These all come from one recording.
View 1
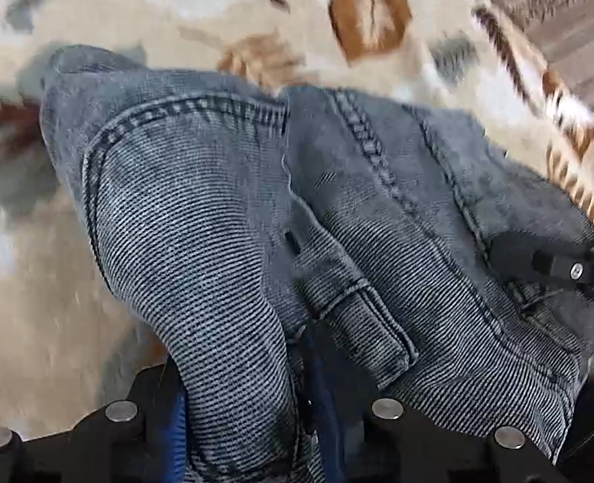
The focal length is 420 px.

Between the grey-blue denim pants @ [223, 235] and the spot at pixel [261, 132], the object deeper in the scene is the spot at pixel [261, 132].
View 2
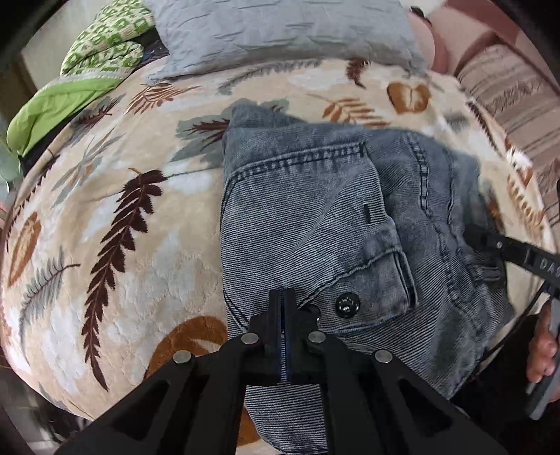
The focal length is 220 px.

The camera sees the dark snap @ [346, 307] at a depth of 11.5cm.
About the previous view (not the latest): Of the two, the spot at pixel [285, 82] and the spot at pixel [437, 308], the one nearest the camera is the spot at pixel [437, 308].
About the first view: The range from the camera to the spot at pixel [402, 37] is 37.4cm.
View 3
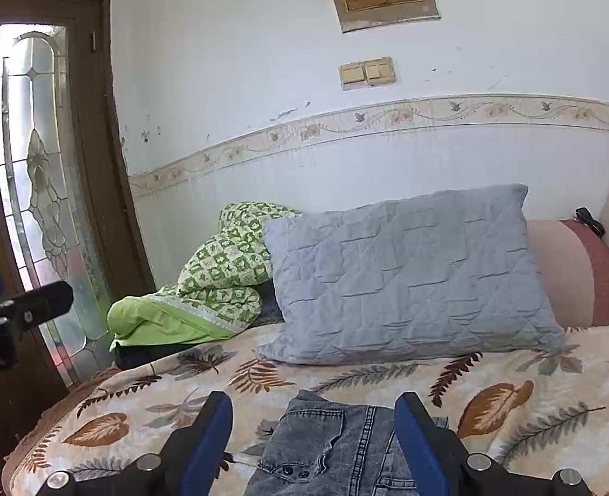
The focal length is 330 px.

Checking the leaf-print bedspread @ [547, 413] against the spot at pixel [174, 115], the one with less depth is the leaf-print bedspread @ [547, 413].
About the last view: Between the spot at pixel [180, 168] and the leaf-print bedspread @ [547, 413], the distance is 142.6cm.
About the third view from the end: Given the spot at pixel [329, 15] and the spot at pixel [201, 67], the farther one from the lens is the spot at pixel [329, 15].
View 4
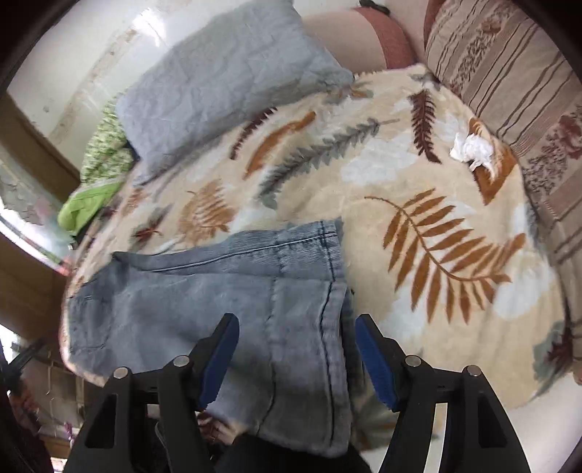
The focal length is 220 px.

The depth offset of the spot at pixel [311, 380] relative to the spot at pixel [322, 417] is 2.2cm.
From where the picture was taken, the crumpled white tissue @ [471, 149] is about 19.1cm away.
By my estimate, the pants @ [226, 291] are 22.2cm from the camera.
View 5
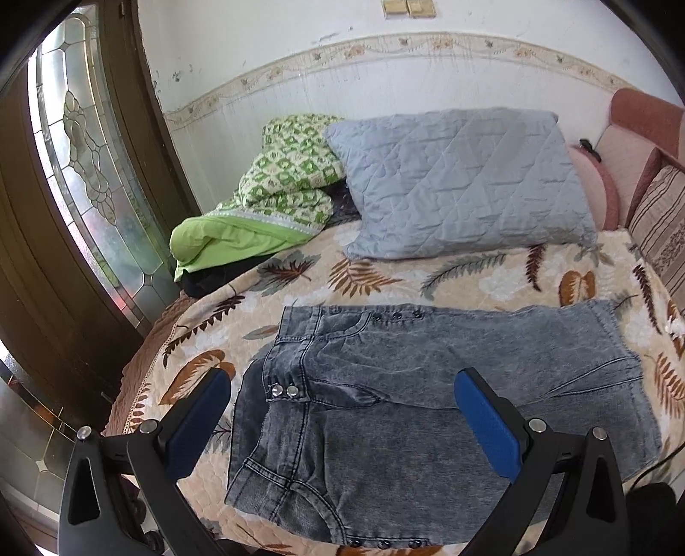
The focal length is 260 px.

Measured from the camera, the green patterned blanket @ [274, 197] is 61.5cm away.
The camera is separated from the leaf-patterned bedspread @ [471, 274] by 48.5cm.
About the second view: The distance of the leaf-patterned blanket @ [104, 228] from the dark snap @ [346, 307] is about 23.2cm.
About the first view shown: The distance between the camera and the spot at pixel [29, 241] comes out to 17.0cm.
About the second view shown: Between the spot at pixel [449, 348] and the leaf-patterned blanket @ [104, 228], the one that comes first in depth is the spot at pixel [449, 348].
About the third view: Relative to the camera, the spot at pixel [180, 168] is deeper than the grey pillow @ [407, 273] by 63.5cm.
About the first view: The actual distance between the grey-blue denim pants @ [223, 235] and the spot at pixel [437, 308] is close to 7.5cm.
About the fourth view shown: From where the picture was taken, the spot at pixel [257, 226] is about 24.5cm away.
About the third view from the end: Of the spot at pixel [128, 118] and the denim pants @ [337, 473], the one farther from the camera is the spot at pixel [128, 118].
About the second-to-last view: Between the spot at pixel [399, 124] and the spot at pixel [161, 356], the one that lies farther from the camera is the spot at pixel [399, 124].
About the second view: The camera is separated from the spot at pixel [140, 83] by 30.6cm.
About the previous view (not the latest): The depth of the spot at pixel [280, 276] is 21.4cm.
